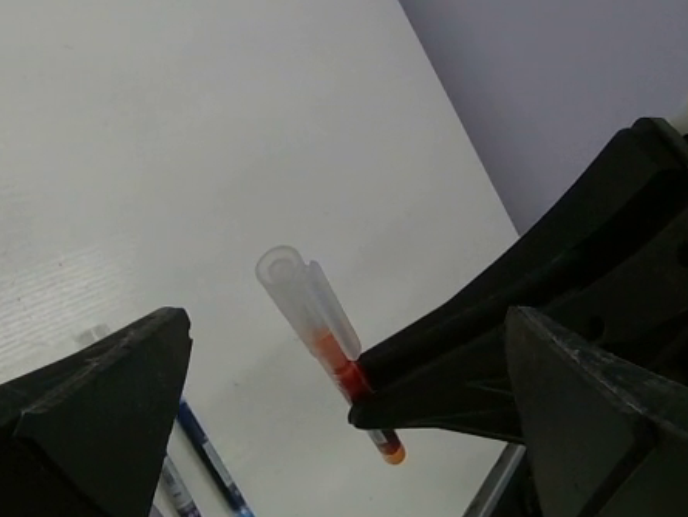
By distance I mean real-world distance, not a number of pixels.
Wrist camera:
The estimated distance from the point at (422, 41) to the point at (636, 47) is 0.261 m.
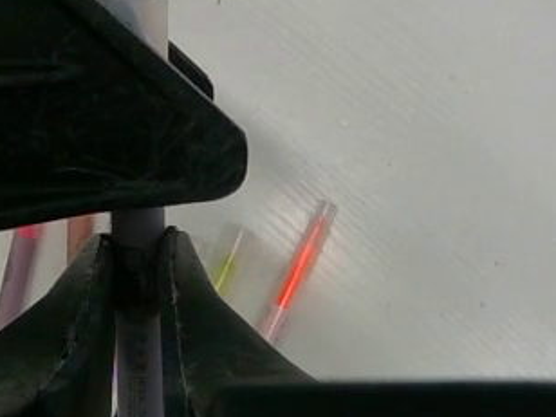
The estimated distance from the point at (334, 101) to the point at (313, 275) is 0.081 m.
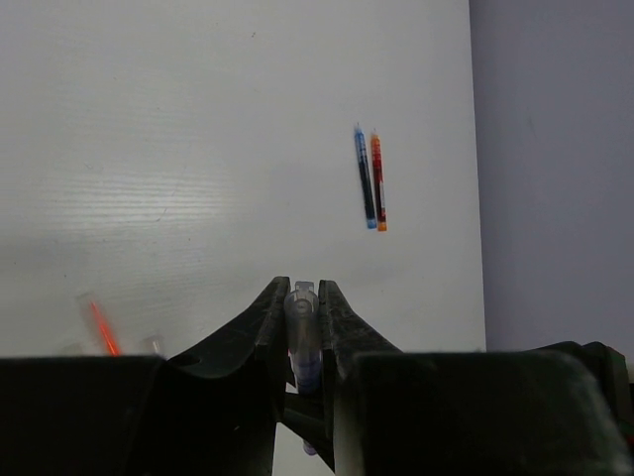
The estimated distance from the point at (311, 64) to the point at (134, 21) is 0.174 m.
